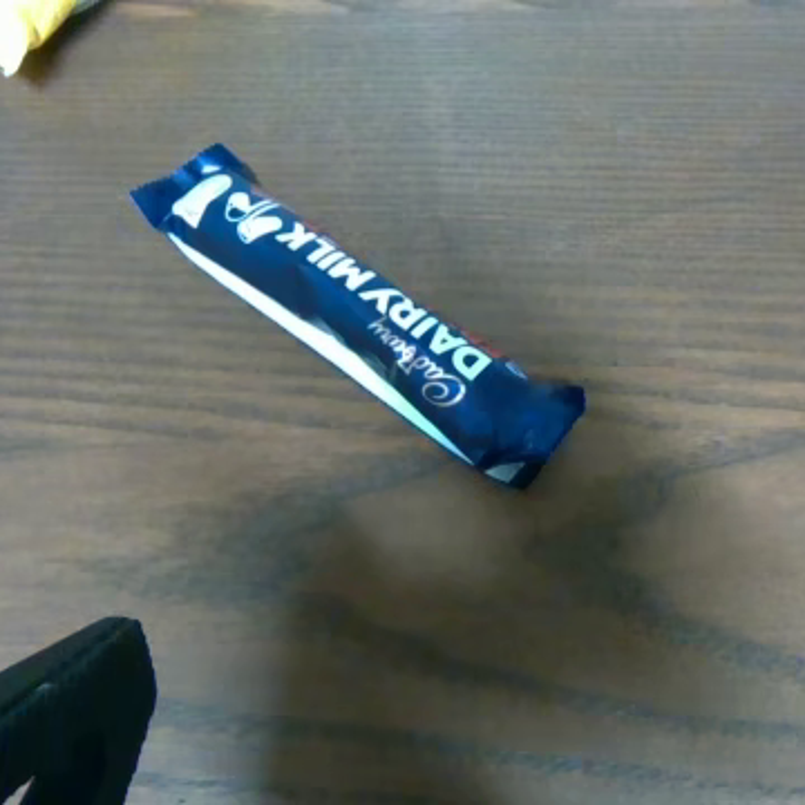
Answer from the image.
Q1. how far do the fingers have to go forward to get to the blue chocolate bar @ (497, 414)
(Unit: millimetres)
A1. Looks like 99 mm.

